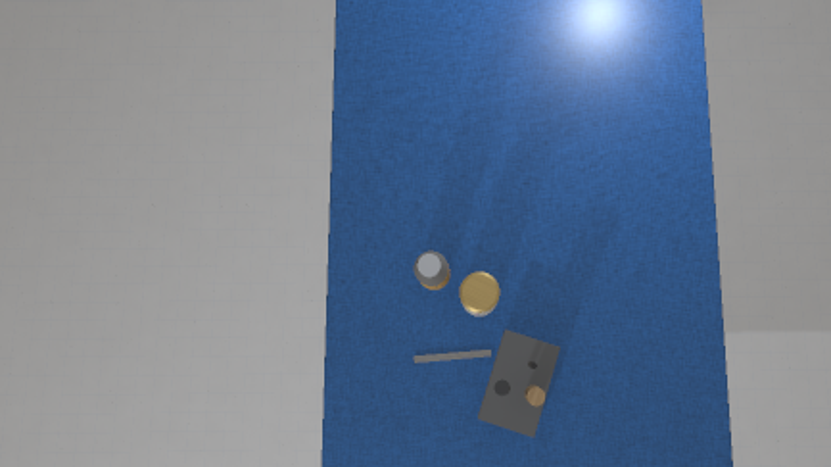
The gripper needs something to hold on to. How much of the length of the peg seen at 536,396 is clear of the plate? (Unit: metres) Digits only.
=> 0.063
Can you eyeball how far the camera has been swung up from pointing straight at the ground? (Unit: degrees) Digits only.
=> 9
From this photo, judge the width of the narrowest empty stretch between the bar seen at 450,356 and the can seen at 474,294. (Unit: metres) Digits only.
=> 0.048
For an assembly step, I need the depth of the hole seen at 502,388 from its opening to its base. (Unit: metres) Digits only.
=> 0.035
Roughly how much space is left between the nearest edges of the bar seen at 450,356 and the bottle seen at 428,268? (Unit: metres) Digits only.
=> 0.091
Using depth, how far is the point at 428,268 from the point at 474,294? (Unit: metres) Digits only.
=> 0.069
